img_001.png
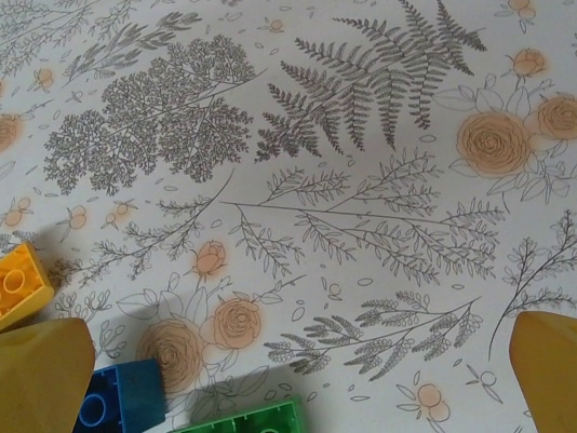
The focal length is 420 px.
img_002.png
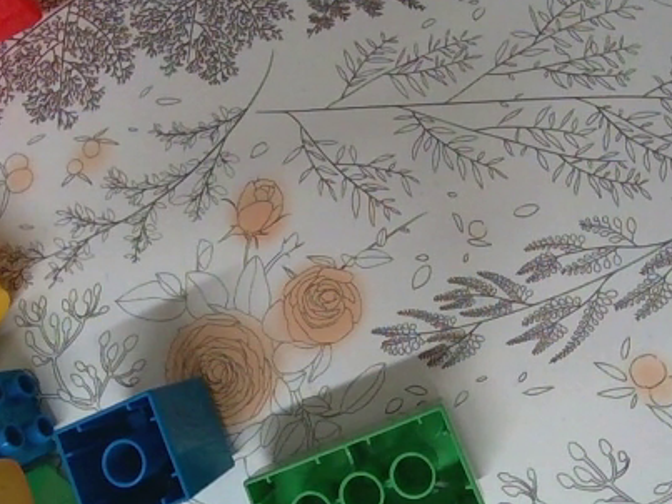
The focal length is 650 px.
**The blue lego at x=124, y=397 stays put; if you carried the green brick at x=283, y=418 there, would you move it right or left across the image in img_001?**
Left.

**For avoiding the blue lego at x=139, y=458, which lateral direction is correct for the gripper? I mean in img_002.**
Right.

